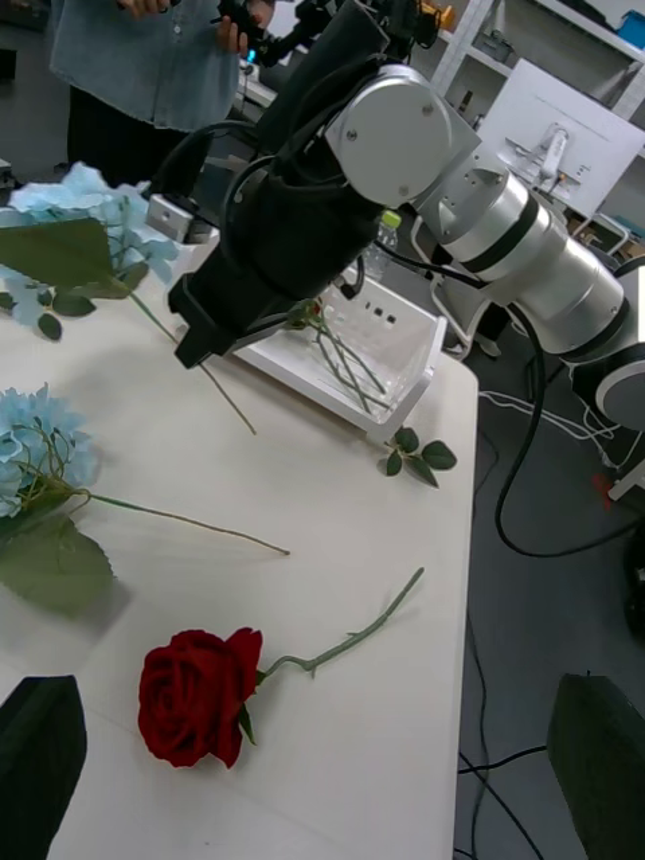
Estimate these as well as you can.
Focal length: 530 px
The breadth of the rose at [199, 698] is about 7.3 cm.
